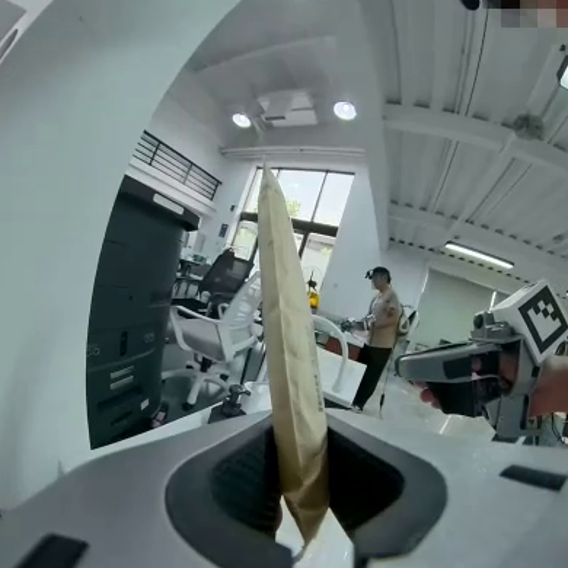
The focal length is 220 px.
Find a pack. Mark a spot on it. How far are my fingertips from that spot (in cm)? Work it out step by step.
Where the fingertips would meet: pixel (310, 404), depth ≈ 11.0 cm
Pack: pixel (289, 359), depth ≈ 8.7 cm
Forward = object depth − fingertip depth = 8.7 − 11.0 = -2.3 cm
Right of the fingertips ≈ -1.1 cm
Down from the fingertips ≈ -3.1 cm
Total distance = √(forward² + right² + down²) = √((-2.3)² + (-1.1)² + (-3.1)²) = 4.0 cm
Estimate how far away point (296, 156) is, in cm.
551.2
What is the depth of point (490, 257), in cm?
275.1
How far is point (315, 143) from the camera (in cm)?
476.5
